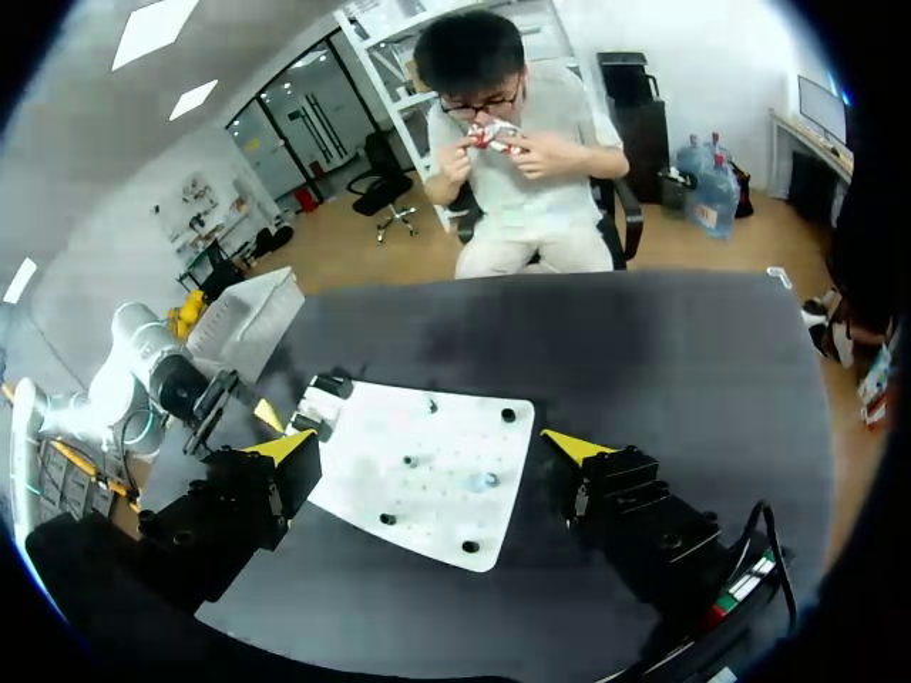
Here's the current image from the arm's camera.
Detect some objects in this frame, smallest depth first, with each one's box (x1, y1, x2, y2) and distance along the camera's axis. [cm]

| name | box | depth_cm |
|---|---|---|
| white perforated board | [299, 381, 534, 572] | 25.2 |
| white plastic basket | [186, 268, 305, 384] | 69.2 |
| black office chair | [347, 132, 417, 245] | 212.5 |
| black office chair | [199, 240, 245, 305] | 243.6 |
| black office chair | [231, 213, 295, 269] | 361.6 |
| white desk | [214, 203, 263, 255] | 385.8 |

